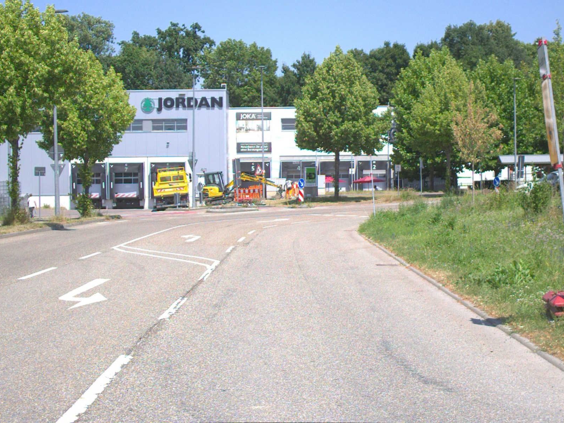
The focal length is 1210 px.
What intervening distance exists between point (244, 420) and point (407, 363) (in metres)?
2.97

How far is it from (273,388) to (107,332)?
12.6 ft

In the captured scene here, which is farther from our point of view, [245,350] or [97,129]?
[97,129]

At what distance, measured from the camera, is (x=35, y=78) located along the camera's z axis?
1535 inches

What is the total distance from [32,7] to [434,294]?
86.3 feet

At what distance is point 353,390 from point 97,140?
45.5 meters

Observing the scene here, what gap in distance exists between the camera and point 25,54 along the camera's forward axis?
3873 centimetres

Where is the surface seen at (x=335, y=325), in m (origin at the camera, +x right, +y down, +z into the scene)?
(0.59, 1.26, 13.45)

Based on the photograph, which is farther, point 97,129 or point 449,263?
point 97,129

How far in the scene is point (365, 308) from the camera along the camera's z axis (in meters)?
15.3

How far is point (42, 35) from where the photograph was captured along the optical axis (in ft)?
128

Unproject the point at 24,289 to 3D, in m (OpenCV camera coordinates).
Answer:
(-3.82, 1.15, 17.90)

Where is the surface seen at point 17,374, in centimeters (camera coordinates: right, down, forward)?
(-212, 130, 970)

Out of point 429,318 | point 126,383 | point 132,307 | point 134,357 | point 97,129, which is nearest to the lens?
point 126,383

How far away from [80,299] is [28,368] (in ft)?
20.7

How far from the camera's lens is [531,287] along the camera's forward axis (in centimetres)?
1612

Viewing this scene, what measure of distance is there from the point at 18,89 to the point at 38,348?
28321mm

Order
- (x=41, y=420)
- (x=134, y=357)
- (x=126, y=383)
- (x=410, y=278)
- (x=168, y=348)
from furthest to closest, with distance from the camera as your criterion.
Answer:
(x=410, y=278) > (x=168, y=348) > (x=134, y=357) > (x=126, y=383) > (x=41, y=420)

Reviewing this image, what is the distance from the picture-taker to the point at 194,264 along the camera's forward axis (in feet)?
78.6

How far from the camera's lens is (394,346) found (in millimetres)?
11668

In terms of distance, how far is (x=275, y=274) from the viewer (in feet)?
69.4

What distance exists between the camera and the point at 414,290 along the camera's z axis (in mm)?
18201
